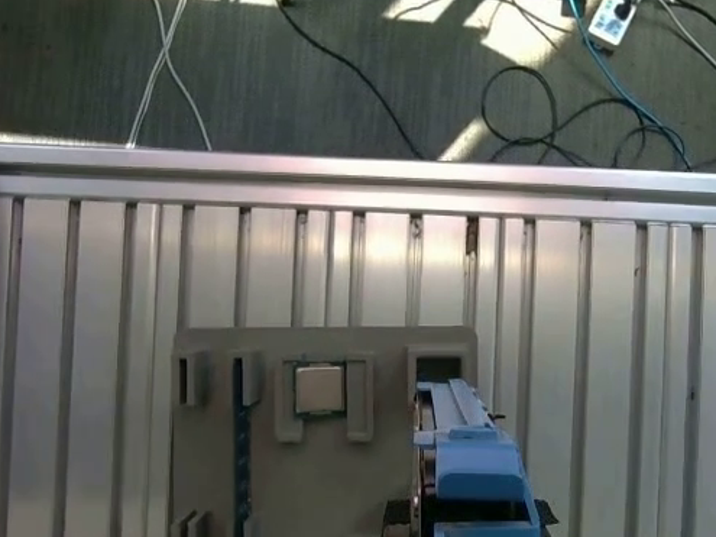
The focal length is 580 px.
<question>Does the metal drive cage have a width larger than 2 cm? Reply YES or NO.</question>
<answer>I don't see a metal drive cage.</answer>
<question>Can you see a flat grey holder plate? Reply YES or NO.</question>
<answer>YES</answer>
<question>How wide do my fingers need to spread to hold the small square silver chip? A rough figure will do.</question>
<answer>about 3 cm</answer>
